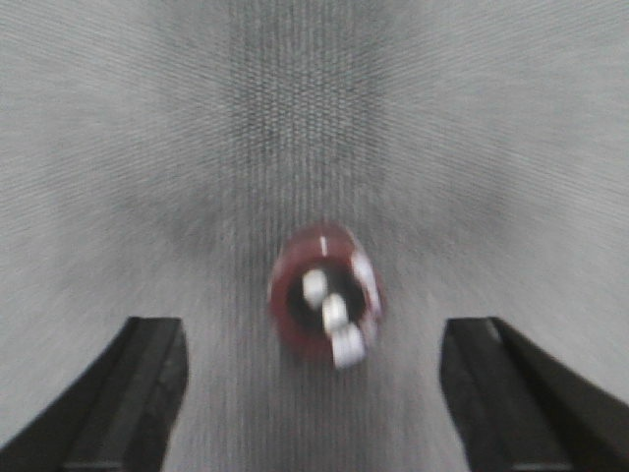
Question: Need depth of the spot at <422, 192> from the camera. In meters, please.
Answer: Maybe 0.166 meters.

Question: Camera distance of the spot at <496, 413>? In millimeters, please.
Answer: The depth is 82 millimeters.

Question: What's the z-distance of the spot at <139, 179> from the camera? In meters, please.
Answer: I'd estimate 0.164 meters.

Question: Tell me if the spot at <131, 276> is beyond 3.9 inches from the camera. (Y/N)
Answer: Y.

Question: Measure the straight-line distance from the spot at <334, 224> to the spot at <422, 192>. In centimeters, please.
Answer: About 3.2 centimeters.

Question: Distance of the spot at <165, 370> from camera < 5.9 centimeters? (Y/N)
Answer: N.

